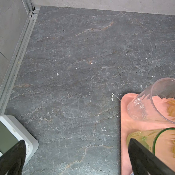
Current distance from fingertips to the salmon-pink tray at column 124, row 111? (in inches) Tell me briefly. Close to 10.7 inches.
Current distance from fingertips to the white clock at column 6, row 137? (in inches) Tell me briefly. Close to 10.4 inches.
